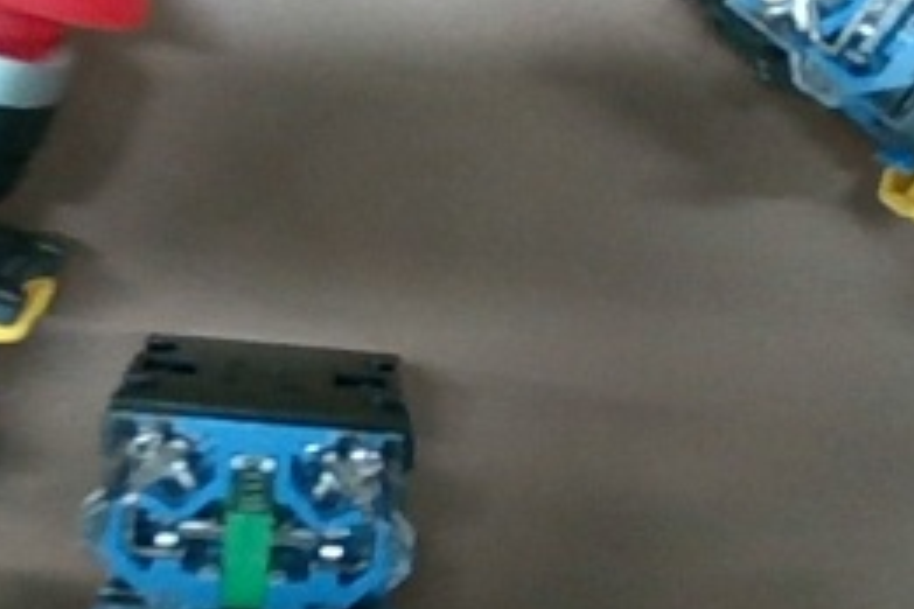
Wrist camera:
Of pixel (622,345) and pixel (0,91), pixel (622,345) is lower.
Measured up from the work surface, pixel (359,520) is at 1 in.
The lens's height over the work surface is 7 in.
